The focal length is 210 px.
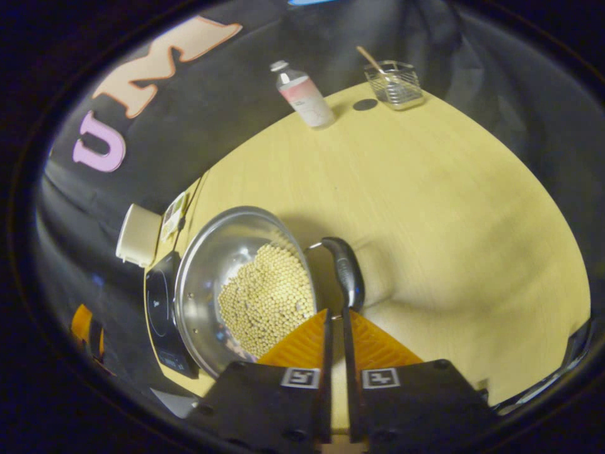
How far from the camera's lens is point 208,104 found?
1.301 ft

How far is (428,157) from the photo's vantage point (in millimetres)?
224

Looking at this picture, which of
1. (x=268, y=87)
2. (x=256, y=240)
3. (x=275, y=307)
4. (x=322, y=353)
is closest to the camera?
(x=322, y=353)

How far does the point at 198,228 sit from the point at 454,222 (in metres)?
0.536

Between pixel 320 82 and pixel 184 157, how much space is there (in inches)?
18.33

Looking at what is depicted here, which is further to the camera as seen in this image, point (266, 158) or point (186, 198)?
point (186, 198)

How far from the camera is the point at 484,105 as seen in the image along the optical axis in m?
0.315

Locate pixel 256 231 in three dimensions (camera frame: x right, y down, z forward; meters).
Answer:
(-0.066, 0.007, 0.281)

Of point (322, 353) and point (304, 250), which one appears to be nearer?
point (322, 353)

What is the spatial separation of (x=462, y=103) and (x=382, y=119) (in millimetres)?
412

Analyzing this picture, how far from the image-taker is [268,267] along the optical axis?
0.278 meters

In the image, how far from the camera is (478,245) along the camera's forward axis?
15.4 cm

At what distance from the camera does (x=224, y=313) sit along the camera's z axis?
0.294m

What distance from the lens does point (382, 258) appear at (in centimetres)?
21.1

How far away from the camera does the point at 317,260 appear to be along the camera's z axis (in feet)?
0.824

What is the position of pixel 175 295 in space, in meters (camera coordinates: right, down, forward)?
(-0.224, 0.126, 0.279)

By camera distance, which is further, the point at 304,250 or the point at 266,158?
the point at 266,158

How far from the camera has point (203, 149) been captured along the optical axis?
1.741 ft

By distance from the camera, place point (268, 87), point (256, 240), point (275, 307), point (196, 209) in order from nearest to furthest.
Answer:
point (275, 307), point (256, 240), point (268, 87), point (196, 209)

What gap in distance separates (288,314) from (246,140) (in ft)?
1.757

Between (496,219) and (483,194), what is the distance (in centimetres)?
3.9

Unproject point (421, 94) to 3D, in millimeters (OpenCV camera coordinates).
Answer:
(198, -280, 243)

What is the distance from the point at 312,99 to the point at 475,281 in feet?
1.331
